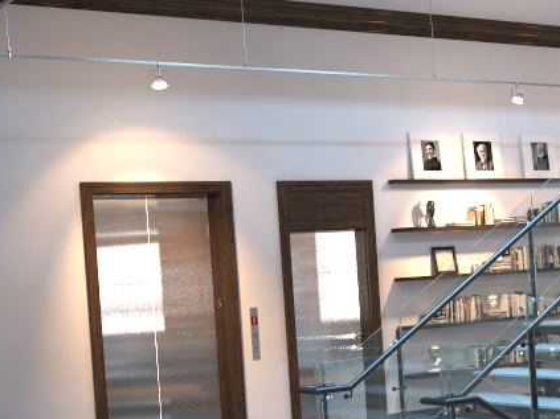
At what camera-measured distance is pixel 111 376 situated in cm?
1073

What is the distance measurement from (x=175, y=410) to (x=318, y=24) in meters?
4.02

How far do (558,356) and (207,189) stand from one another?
4.18 meters

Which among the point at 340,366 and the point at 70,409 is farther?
the point at 70,409

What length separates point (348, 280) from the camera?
11980mm

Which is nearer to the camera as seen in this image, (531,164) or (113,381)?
(113,381)

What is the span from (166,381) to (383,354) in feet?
9.21

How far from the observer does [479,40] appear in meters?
12.8

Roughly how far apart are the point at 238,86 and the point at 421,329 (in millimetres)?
3318

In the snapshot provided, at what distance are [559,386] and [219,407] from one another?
4186 millimetres

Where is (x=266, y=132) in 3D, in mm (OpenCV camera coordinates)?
(-118, -727, 11421)

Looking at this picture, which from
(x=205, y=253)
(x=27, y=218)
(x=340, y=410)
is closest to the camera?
(x=340, y=410)

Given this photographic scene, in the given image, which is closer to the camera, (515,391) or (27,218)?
(515,391)

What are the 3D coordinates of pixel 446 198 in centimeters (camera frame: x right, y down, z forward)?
(178, -11, 1245)

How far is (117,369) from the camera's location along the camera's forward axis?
10.8 metres

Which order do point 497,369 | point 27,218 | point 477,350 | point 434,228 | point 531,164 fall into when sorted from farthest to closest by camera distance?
point 531,164 → point 434,228 → point 27,218 → point 477,350 → point 497,369

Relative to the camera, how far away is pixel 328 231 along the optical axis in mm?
11917

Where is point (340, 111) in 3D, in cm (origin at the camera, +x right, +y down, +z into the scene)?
(62, -97, 1187)

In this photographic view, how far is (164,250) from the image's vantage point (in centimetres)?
1110

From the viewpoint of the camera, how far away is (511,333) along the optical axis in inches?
306

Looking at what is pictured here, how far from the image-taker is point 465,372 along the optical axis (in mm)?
7462

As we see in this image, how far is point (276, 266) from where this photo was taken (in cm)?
1135

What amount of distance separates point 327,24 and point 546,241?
10.9 ft
